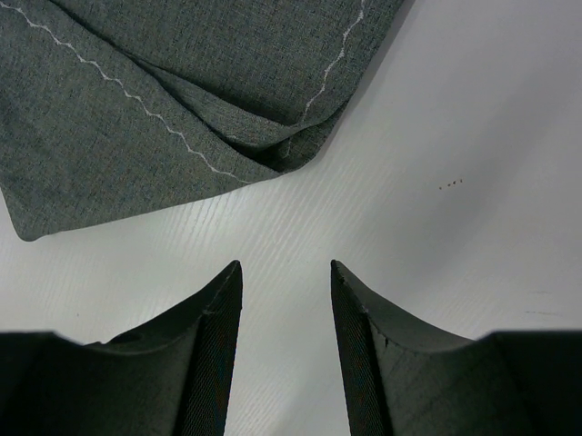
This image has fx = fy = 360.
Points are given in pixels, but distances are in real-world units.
Straight-line distance, the spot at pixel [410, 53] to the spot at pixel [456, 84]: 3.2 cm.
Straight-line distance, the spot at pixel [426, 148] to the spot at pixel [83, 250]: 27.8 cm.
Straight-line distance, the spot at pixel [254, 371] to the spot at pixel [526, 395]: 27.6 cm.
Seen from the camera, the spot at pixel [456, 84] lies at a depth of 19.9 cm.
In this image, the depth of the spot at pixel [83, 250] is roughly 29.7 cm.
Of the pair the spot at pixel [254, 371] and the spot at pixel [466, 77], the one farther out is the spot at pixel [254, 371].
Relative to the camera, the spot at pixel [410, 53] sits at a depth of 20.1 cm.
Of the pair the spot at pixel [426, 148] and the spot at pixel [526, 395], the one farther out is the spot at pixel [426, 148].
